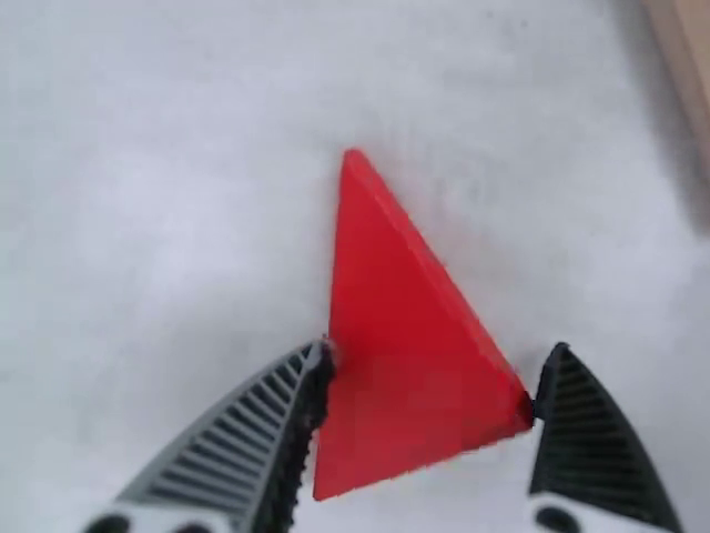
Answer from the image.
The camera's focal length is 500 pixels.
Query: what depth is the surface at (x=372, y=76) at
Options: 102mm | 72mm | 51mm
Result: 102mm
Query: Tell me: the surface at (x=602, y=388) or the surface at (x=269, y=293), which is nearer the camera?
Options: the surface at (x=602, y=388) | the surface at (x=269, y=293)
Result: the surface at (x=602, y=388)
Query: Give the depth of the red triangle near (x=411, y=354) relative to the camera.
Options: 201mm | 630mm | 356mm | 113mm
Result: 113mm
